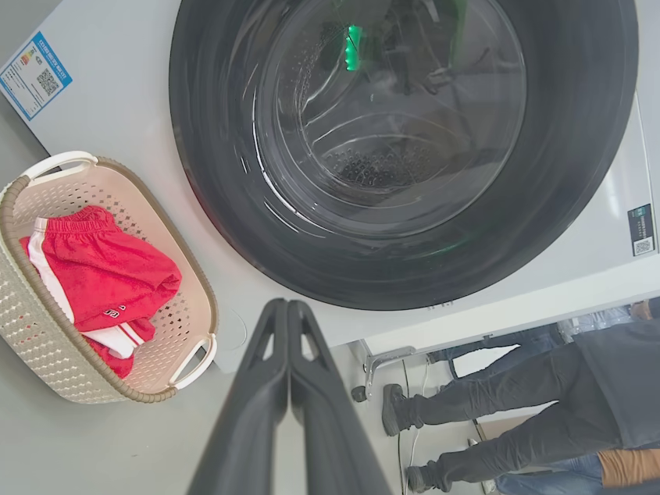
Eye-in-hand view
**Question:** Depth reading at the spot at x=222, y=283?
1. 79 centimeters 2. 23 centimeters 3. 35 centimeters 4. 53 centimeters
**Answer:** 4.

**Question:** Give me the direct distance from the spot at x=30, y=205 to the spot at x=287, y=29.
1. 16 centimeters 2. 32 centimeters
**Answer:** 2.

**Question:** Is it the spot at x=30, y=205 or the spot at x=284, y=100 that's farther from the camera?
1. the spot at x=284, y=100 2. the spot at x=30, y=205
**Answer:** 1.

